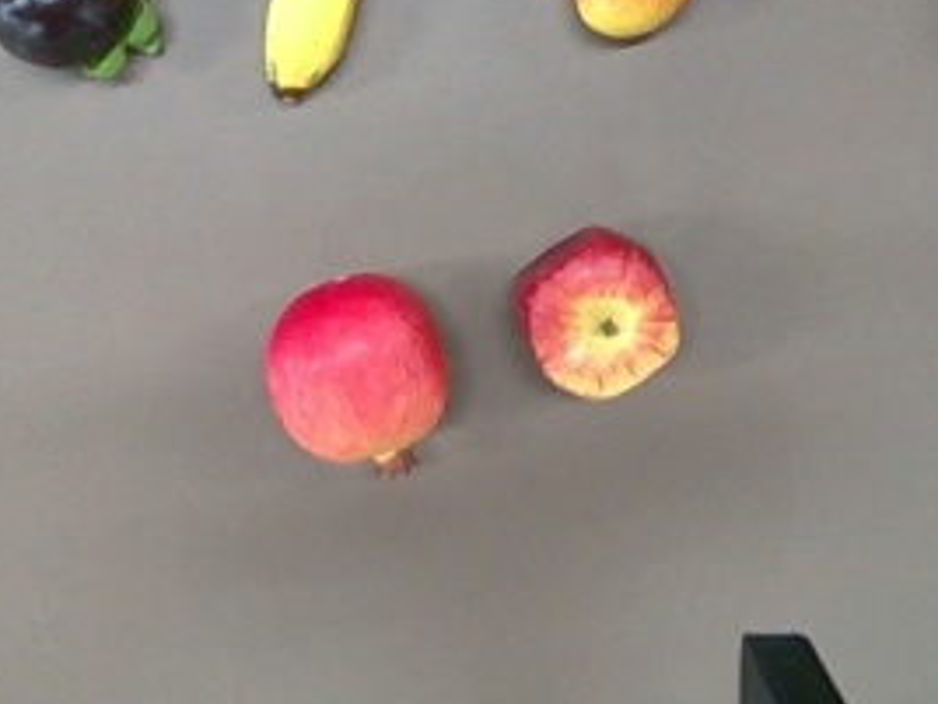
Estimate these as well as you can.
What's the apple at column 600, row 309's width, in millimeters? approximately 61 mm
